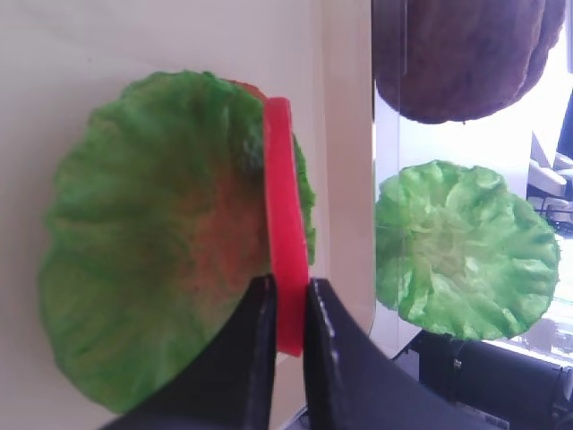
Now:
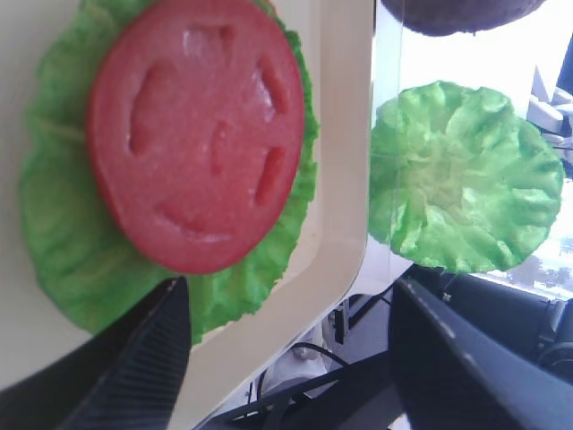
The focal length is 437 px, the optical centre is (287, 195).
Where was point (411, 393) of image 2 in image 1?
on the gripper
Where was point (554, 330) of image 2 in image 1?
[568, 398]
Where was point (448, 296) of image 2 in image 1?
[459, 363]
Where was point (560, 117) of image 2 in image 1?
[563, 182]
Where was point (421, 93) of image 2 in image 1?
[420, 171]
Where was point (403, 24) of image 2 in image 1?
[399, 113]
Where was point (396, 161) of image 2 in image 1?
[400, 231]
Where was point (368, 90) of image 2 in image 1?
[370, 168]
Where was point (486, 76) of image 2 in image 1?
[484, 148]
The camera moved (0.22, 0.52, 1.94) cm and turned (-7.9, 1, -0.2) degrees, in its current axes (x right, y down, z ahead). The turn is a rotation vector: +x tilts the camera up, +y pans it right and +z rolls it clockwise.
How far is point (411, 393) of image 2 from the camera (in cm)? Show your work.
Same point in image 1: it moves with the camera, so can't triangulate
Depth ≈ 10.4 cm
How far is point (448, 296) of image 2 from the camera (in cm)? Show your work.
Same point in image 1: (459, 363)
Lens distortion: small
Without the rotation = (459, 363) rotated by (7.9, -1, 0.2) degrees = (443, 297)
Shift in x = 443 − 448 = -5 px, too small to triangulate
Depth ≈ 43.0 cm
